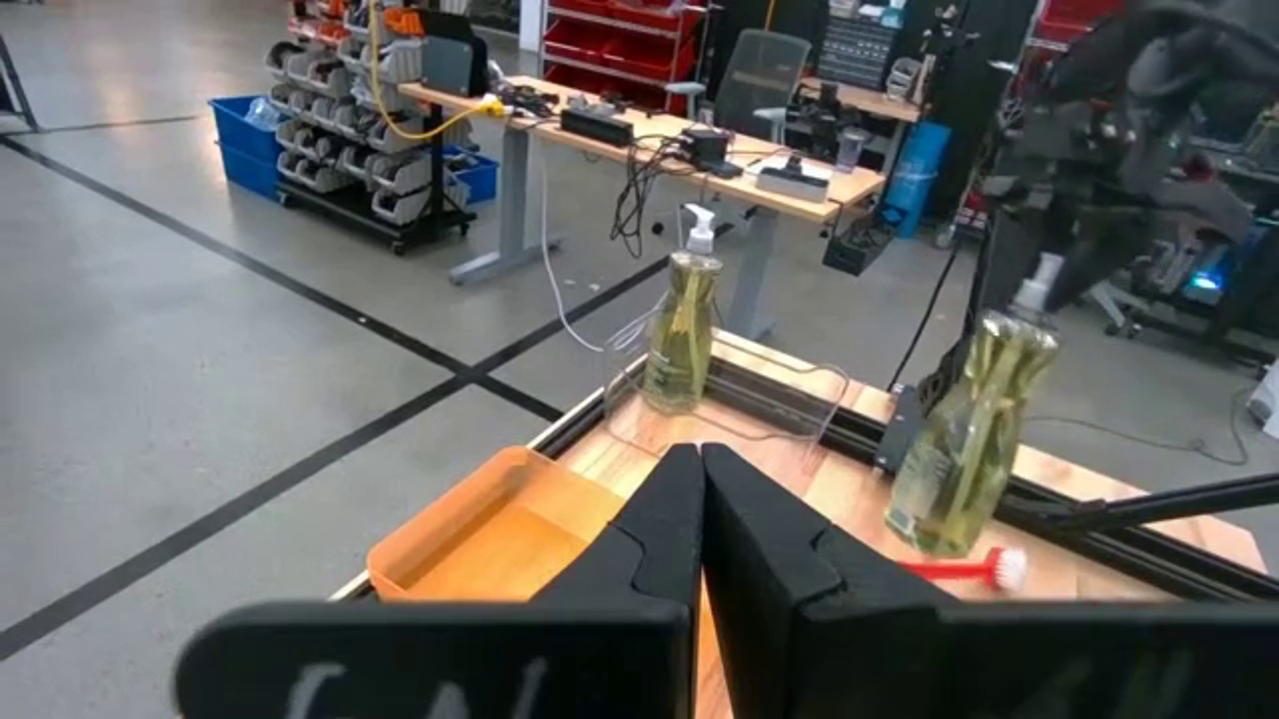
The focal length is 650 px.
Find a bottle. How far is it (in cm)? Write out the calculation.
Pixel: (676, 368)
Edges: (669, 411), (705, 211)
Size in pixels = √((705 − 669)² + (411 − 211)²) = 203 px
Real size ≈ 23.4 cm
Distance = focal length × real size / size in pixels = 650 × 23.4 / 203 = 74.9 cm
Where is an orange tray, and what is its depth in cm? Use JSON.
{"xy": [486, 546], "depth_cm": 59.1}
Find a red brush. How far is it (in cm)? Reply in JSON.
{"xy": [1006, 566], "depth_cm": 62.0}
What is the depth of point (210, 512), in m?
1.622
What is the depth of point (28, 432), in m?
1.758
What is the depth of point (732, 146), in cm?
235.9
